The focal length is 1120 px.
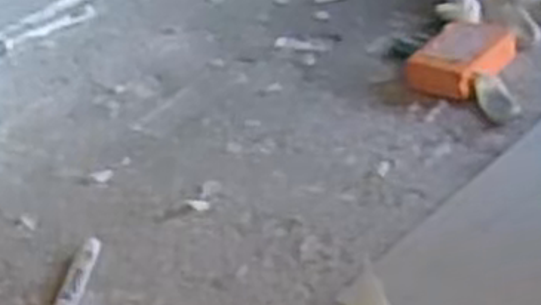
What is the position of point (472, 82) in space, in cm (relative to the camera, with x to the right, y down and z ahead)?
(16.9, -5.9, 94.0)

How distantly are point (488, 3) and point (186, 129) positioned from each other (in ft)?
1.004

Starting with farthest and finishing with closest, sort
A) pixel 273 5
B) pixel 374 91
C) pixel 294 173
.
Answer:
pixel 273 5
pixel 374 91
pixel 294 173

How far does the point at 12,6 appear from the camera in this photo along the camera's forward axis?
1.154 metres

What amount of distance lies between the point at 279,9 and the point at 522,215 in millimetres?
417

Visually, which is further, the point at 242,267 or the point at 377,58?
the point at 377,58

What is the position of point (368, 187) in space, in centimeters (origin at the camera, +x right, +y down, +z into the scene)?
(7.5, 2.7, 86.4)

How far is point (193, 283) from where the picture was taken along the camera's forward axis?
795 millimetres

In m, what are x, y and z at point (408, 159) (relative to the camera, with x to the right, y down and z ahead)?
(0.110, 0.005, 0.892)

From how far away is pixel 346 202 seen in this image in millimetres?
854

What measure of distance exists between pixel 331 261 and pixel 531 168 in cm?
17.3

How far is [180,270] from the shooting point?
80.8 centimetres

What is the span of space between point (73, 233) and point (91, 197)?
0.045 m

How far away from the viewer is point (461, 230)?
30.94 inches

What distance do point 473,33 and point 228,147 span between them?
0.242 metres

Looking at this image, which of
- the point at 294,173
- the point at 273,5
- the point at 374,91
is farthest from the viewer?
the point at 273,5

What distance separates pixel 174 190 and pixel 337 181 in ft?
0.423

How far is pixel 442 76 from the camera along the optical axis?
37.32 inches

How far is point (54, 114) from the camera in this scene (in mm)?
1001

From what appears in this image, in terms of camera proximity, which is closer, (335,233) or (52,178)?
(335,233)

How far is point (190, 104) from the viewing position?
0.989 m

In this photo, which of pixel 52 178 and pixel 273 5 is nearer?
pixel 52 178
